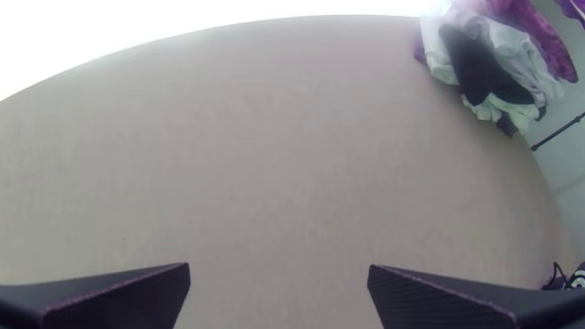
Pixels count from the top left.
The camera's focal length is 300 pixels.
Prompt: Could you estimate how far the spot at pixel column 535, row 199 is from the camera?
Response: I'd estimate 0.497 m.

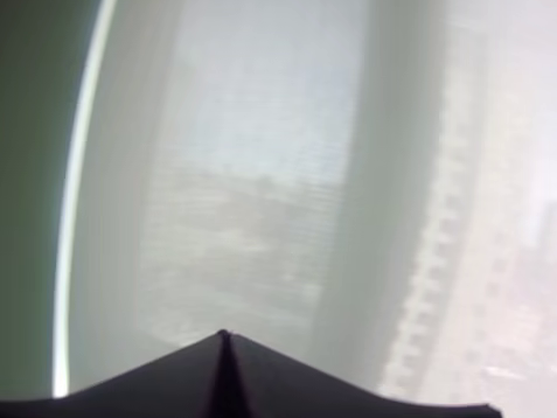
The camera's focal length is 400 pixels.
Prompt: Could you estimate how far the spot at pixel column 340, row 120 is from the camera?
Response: I'd estimate 0.531 m.

